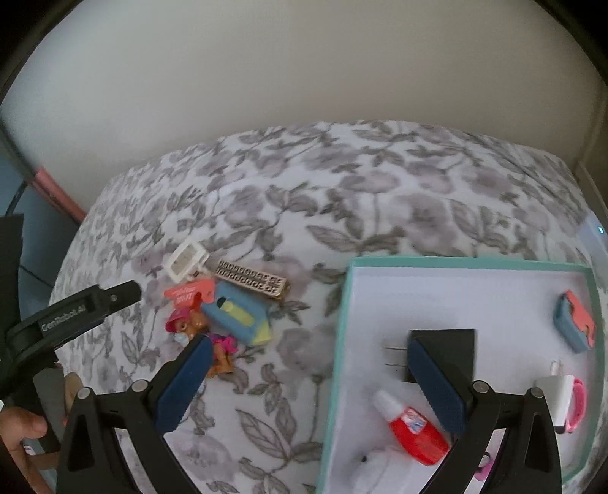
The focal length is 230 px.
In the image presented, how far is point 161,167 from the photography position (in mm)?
433

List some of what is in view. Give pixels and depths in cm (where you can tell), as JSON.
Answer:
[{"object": "teal box", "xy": [342, 342], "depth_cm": 16.0}, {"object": "red bottle", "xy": [414, 426], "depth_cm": 12.0}, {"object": "black plug", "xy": [445, 350]}]

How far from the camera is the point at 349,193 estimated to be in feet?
0.802

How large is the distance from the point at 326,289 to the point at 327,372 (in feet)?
0.238

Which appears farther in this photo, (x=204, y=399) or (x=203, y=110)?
(x=203, y=110)

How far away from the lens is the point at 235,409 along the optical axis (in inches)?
6.91

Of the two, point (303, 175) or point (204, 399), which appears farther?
point (303, 175)

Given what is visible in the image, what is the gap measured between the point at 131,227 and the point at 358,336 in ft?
1.440

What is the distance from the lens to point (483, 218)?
0.191 meters

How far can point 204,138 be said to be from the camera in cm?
43.7

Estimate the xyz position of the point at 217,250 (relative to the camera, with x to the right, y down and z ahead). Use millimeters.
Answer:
(-106, -20, 258)

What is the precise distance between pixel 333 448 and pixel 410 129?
1.318 ft

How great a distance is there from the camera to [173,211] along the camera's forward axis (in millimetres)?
327

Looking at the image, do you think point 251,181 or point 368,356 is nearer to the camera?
point 368,356

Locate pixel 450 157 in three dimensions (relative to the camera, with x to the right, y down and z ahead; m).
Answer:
(0.190, -0.148, 0.245)

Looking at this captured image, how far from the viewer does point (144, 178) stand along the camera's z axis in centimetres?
44.3

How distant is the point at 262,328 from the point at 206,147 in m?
0.405

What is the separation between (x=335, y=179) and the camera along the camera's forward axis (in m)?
0.267
